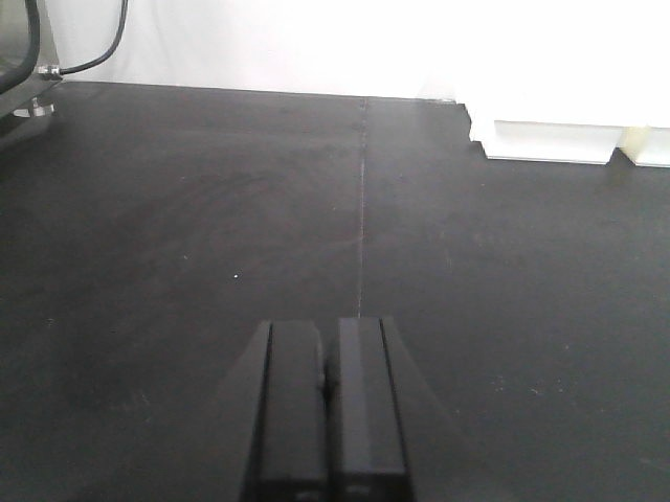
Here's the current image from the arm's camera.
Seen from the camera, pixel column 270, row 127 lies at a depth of 63.8 cm.
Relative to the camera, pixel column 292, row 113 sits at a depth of 68.4 cm.
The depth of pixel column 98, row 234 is 42.4 cm.
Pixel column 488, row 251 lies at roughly 42.2 cm from the camera.
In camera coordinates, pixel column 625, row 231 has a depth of 45.5 cm.
